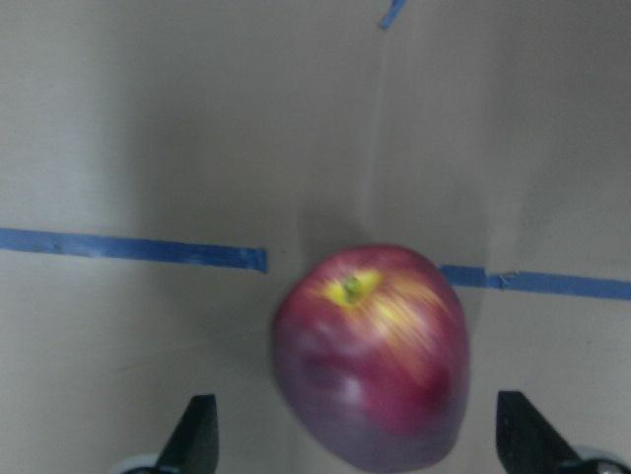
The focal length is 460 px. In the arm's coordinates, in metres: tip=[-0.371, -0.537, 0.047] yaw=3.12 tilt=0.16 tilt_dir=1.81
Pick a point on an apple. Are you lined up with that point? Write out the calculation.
Apple: pixel (371, 340)
Spot straight below the gripper: (353, 402)
Offset right in the picture ≈ 0.007 m
Offset up in the picture ≈ 0.023 m
Picture right, in the arm's axes = (cos(yaw), sin(yaw)) = (cos(3.12), sin(3.12)) = (-1.000, 0.022)
Picture up, in the arm's axes = (-sin(yaw), cos(yaw)) = (-0.022, -1.000)
Move = offset right · picture right + offset up · picture up = 0.007 · (-1.000, 0.022) + 0.023 · (-0.022, -1.000) = (-0.008, -0.023) m
Target = tip + move = (-0.371, -0.537) + (-0.008, -0.023) = (-0.379, -0.560) m
Distance to move = √((-0.008)² + (-0.023)²) = 0.024 m
Lined up (within 0.02 m)? 0.024 ≥ 0.02, so no
